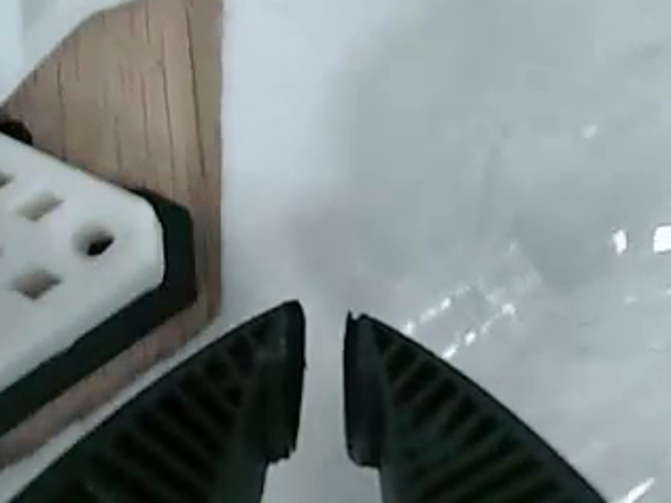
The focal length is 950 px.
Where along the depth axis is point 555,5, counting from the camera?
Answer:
17.9 centimeters.
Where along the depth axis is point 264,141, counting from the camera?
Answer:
16.8 centimeters.
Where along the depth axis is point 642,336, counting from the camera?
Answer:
16.9 centimeters.
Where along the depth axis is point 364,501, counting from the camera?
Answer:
16.2 centimeters.
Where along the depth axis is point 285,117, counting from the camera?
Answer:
17.0 centimeters.
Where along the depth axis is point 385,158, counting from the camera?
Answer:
17.0 centimeters.
